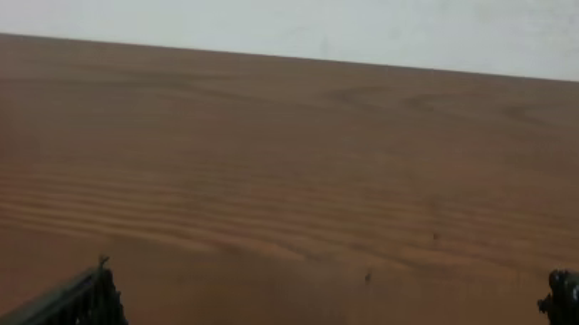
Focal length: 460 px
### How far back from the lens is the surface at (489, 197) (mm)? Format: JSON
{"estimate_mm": 380}

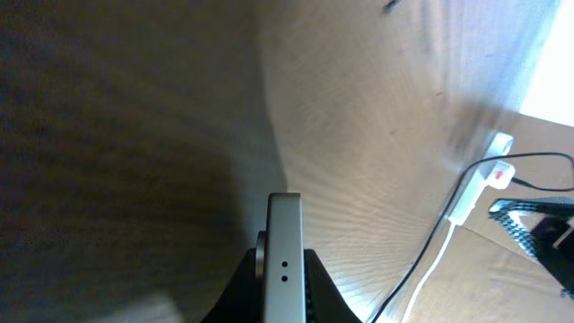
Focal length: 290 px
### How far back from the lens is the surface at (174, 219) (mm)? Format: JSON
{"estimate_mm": 71}

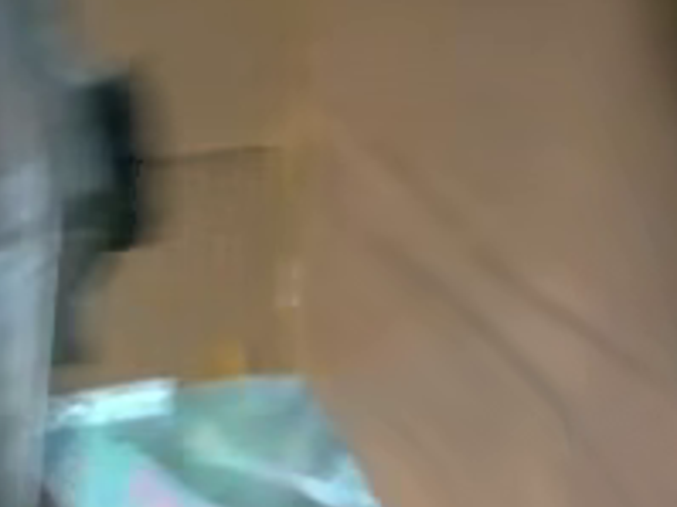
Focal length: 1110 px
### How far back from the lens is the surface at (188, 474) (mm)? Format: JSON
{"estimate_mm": 1004}

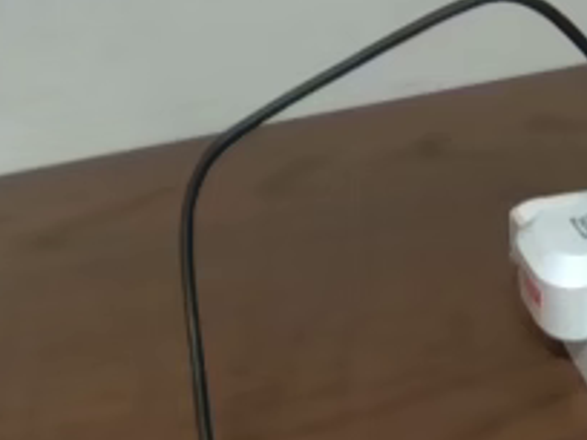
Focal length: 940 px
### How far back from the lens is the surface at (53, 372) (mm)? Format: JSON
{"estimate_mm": 428}

